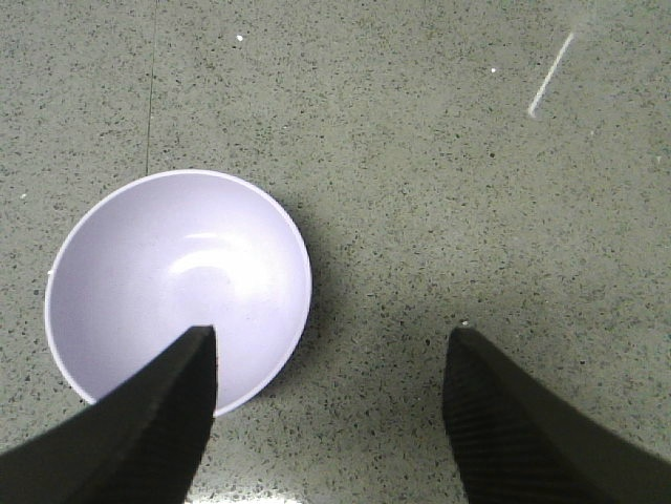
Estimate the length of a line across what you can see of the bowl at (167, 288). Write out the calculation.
Physical span ~ 13.6 cm
Edges: (48, 276), (309, 303)
Span in the image = sqrt((309 - 48)**2 + (303 - 276)**2) = 262 px
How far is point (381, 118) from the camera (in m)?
0.371
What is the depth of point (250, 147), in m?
0.360
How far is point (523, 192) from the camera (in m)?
0.350
